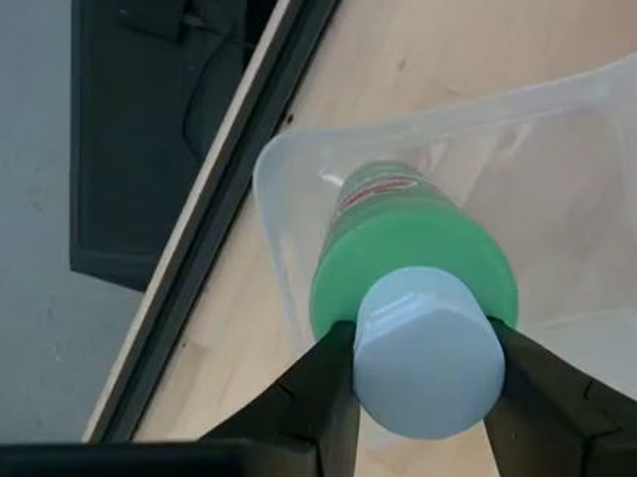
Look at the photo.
Give me the range from the camera to the spot at pixel (x=142, y=161). [metres] Number only. 0.614
the depth at the spot at pixel (x=367, y=465) in metres? Number only. 0.294
What depth does the camera see the spot at pixel (x=73, y=167) at in metres? Number only. 0.631
